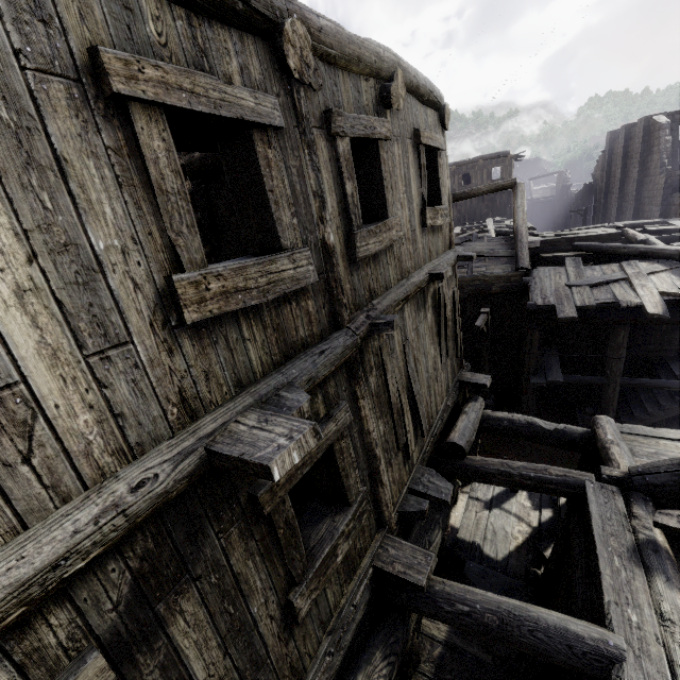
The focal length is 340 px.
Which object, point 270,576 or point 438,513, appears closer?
point 270,576

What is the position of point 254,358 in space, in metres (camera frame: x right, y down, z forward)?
(-0.65, 0.14, 2.59)

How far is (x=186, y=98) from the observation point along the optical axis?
199cm

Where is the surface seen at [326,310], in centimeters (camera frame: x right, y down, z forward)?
(-13, -29, 338)

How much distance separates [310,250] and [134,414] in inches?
77.8

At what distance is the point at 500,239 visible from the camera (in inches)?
567

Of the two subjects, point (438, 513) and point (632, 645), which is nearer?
point (632, 645)

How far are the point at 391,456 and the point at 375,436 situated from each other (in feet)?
2.34

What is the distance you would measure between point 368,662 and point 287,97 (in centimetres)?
573

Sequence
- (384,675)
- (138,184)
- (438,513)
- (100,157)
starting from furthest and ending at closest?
(438,513) → (384,675) → (138,184) → (100,157)

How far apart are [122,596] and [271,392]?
1.37 meters

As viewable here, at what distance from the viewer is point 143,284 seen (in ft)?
6.20

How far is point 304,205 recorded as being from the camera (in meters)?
3.04

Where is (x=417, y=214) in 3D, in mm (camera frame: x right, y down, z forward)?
(1197, -1957, 5285)

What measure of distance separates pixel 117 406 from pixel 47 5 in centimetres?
188

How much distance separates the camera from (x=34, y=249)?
1.50m

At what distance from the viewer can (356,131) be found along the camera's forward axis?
11.9 feet

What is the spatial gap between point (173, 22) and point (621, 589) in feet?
19.7

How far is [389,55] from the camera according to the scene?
4.19 m

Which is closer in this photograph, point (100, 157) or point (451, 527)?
point (100, 157)

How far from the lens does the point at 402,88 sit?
4.51 m

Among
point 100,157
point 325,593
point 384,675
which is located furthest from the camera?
point 384,675

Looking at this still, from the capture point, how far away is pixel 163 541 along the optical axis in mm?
1974
